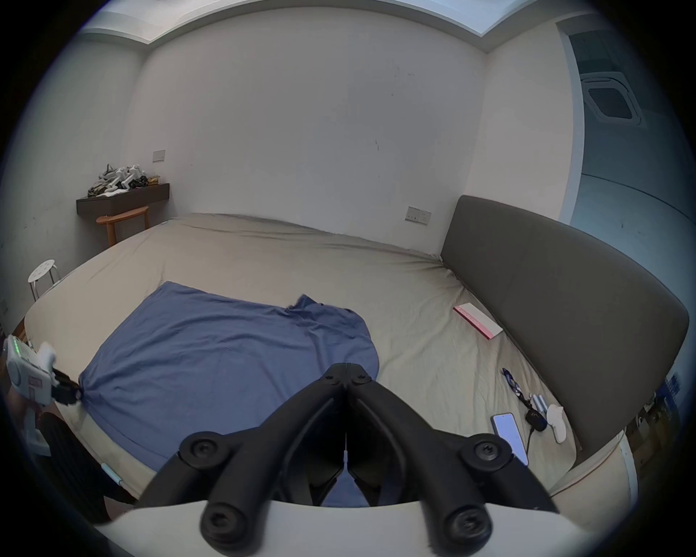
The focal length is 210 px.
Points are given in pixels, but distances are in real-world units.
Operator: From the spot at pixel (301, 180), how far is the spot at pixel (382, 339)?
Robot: 114.2 cm
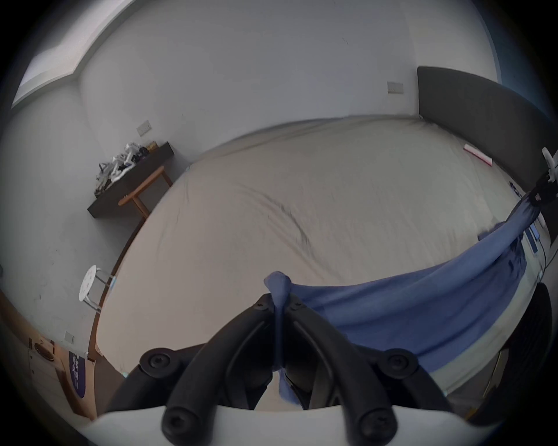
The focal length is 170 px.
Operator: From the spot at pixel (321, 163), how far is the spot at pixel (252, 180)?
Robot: 26.6 cm
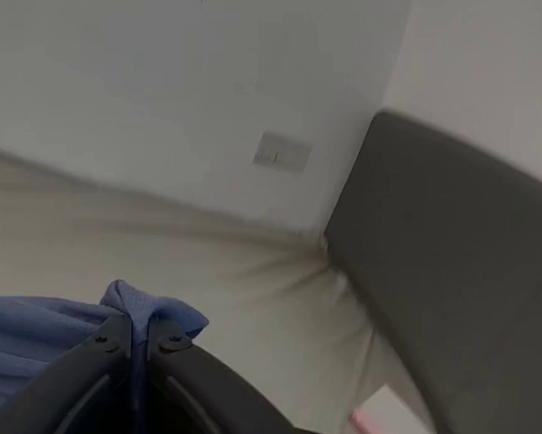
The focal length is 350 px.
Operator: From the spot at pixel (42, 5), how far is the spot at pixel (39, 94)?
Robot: 26.5 cm
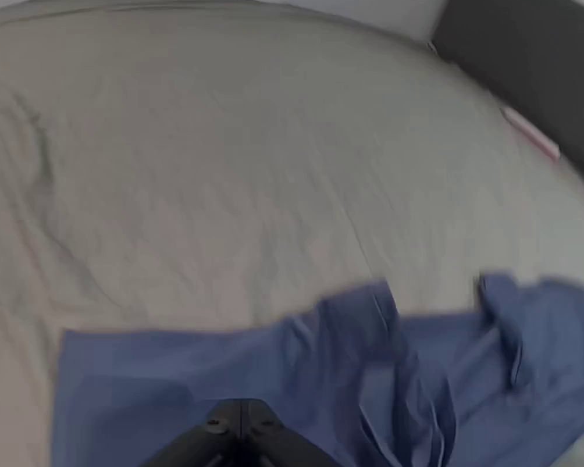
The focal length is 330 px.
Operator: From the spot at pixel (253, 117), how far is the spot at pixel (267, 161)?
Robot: 8.9 cm
